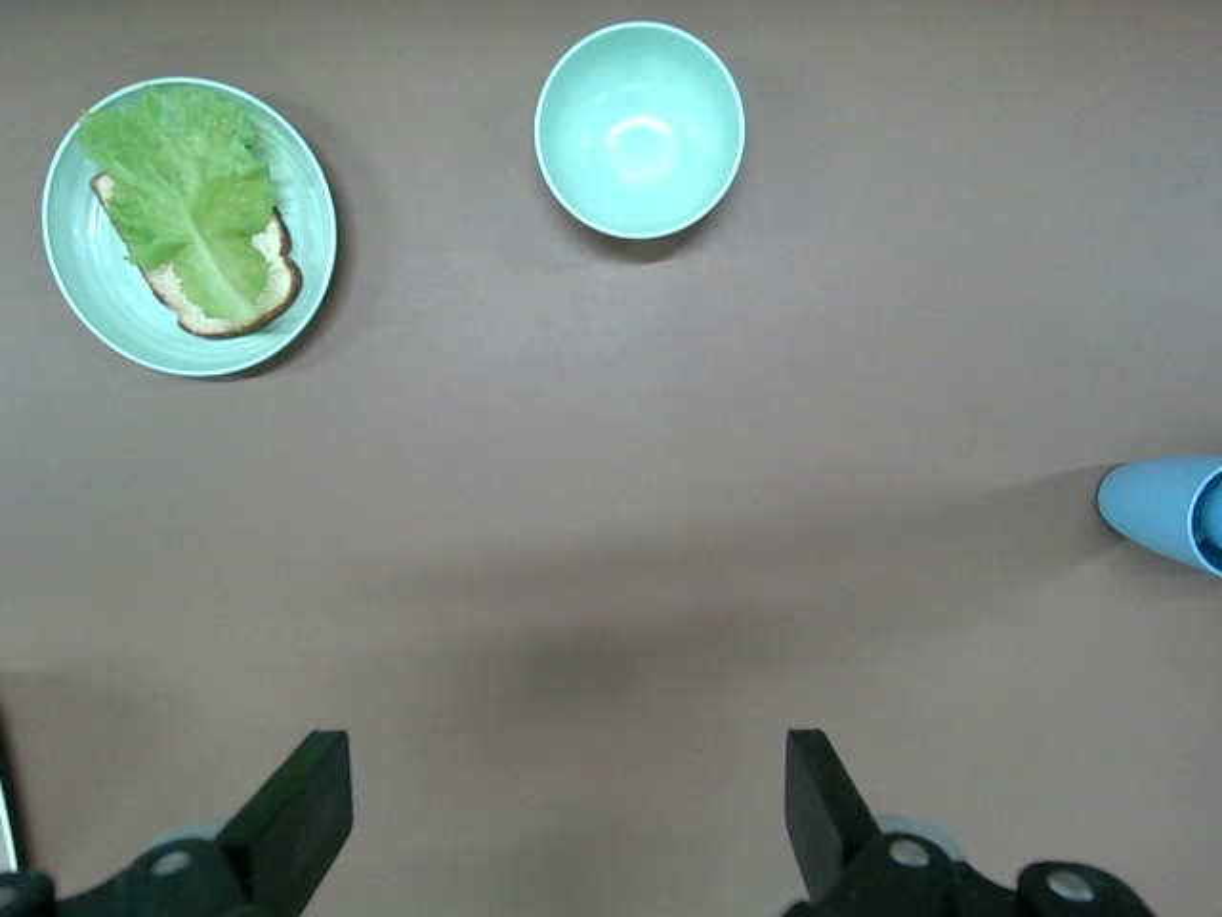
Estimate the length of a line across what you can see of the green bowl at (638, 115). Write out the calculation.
True size: about 13.4 cm
Opposite edges: (535, 129), (743, 129)
Size in the image = 743 - 535 = 208 px
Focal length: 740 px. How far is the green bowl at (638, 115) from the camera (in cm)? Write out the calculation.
Depth = focal length * true size / size in the image = 740 * 13.4 / 208 = 47.7 cm
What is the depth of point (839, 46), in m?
0.51
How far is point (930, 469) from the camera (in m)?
0.55
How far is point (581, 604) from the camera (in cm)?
55.7
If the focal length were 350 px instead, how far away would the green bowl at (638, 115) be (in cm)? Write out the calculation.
Depth = focal length * true size / size in the image = 350 * 13.4 / 208 = 22.5 cm
